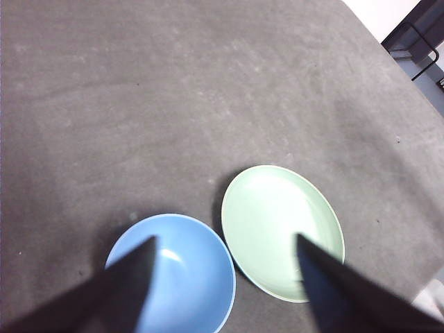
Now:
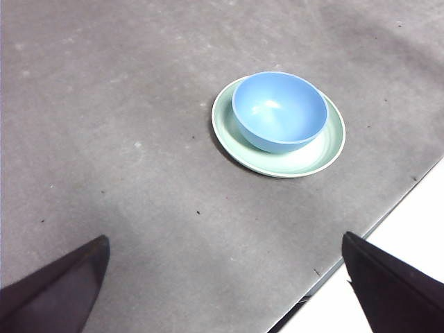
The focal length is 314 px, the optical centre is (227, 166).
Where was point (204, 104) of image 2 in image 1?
[212, 181]
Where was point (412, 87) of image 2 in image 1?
[401, 211]
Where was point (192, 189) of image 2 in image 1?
hidden
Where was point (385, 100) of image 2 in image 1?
[377, 220]
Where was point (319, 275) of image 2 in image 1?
out of view
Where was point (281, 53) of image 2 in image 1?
[294, 140]
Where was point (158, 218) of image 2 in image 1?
hidden
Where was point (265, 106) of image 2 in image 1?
[273, 202]
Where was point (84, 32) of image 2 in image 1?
[100, 55]
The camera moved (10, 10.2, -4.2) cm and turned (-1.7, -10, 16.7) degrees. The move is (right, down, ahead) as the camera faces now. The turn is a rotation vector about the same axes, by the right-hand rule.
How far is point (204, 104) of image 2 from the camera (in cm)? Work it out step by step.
Same point in image 1: (212, 181)
Lens distortion: small
Corrected for the turn = (212, 181) rotated by (1.7, 10, -16.7) degrees = (270, 168)
Disparity in x = 270 - 204 = 66 px
Pixels from centre = 270 - 227 = 43 px
Depth = (focal length · move right - pixels from centre · move ahead) / disparity = (314 · 10 - 43 · (-4.2)) / 66 = (3140 - (-180.6)) / 66 = 3320.6 / 66 = 50.3 cm
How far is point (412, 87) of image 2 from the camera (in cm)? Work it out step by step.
Same point in image 1: (401, 211)
Lens distortion: small
Corrected for the turn = (401, 211) rotated by (1.7, 10, -16.7) degrees = (485, 140)
Disparity in x = 485 - 412 = 73 px
Pixels from centre = 485 - 227 = 258 px
Depth = (focal length · move right - pixels from centre · move ahead) / disparity = (314 · 10 - 258 · (-4.2)) / 73 = (3140 - (-1083.6)) / 73 = 4223.6 / 73 = 57.9 cm
